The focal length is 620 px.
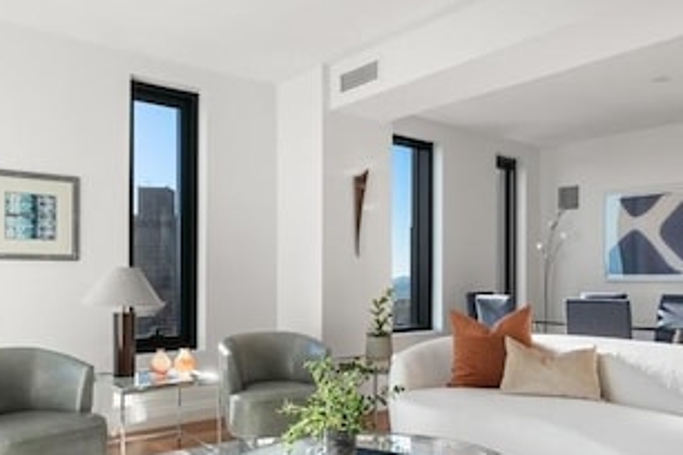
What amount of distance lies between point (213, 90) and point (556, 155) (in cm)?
426

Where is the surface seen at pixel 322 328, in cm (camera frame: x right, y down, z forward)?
(-14, 82, 491)

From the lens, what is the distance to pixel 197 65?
5018mm

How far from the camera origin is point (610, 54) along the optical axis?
3694 millimetres

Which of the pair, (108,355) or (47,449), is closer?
(47,449)

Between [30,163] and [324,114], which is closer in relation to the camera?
[30,163]

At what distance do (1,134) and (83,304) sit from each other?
1.21m

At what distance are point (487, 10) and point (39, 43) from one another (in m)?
2.94

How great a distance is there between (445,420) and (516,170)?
15.1ft

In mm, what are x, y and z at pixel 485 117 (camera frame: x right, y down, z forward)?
(1421, -1062, 6169)

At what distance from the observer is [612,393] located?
3.34 meters

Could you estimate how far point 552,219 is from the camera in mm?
7331

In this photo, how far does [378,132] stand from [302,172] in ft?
2.51

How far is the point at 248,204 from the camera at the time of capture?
5.24 metres

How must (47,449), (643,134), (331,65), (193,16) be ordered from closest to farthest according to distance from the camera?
(47,449) → (193,16) → (331,65) → (643,134)

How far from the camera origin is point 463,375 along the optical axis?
3730 millimetres

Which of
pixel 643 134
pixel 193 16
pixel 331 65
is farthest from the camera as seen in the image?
pixel 643 134

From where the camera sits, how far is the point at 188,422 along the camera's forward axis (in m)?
4.74

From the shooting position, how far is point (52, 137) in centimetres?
437

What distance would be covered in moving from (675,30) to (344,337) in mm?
3137

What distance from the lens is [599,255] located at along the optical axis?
271 inches

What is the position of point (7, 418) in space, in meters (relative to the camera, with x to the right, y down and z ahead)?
(-1.67, 0.96, 3.12)

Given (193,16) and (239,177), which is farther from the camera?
(239,177)
